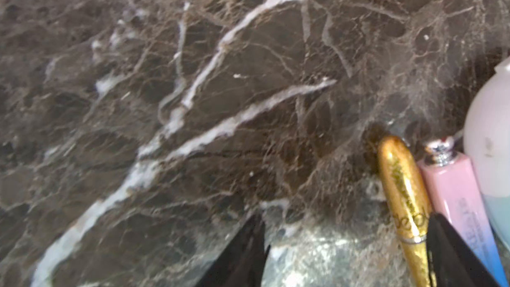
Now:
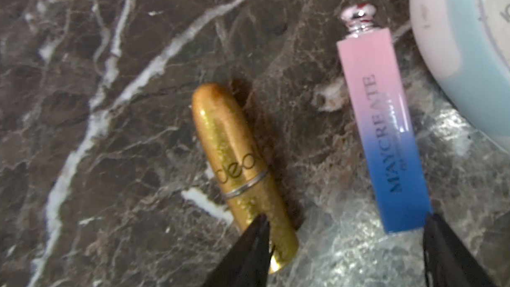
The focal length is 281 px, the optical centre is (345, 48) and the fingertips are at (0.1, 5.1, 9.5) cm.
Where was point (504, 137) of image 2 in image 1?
out of view
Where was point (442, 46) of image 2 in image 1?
[501, 174]
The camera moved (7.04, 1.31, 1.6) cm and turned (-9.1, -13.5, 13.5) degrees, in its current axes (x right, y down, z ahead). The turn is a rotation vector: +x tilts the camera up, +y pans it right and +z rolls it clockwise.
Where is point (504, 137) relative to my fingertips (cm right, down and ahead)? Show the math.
Match in image 1: out of view, so can't triangulate
Estimated depth ≈ 9.0 cm
Right of the camera ≈ 5.1 cm
Down from the camera ≈ 2.6 cm
Offset = (right, down, depth) - fingertips = (5.1, 2.6, 9.0) - (0.1, 5.1, 9.5) = (5.0, -2.5, -0.5) cm
Would closing now pinch that exact spot? no
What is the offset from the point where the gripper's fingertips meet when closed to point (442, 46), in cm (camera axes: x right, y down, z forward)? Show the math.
Match in image 1: (501, 174)
Lens distortion: small
With the camera's turn undone = (501, 174) rotated by (9.1, 13.5, -13.5) degrees = (616, 90)
Parallax in x = 616 - 442 = 174 px
Pixels from centre = 616 - 345 = 271 px
Depth = (focal length * move right - pixels from centre * move ahead) / parallax = (281 * 7.04 - 271 * 1.6) / 174 = (1978.24 - 433.6) / 174 = 1544.64 / 174 = 8.9 cm
Right of the camera = (x - centre x) * depth / focal length = (442 - 345) * 8.9 / 281 = 3.1 cm
Down from the camera = (y - centre y) * depth / focal length = (46 - 48) * 8.9 / 281 = -0.1 cm
Offset = (right, down, depth) - fingertips = (3.1, -0.1, 8.9) - (0.1, 5.1, 9.5) = (3.0, -5.2, -0.6) cm
Would closing now pinch that exact spot? no
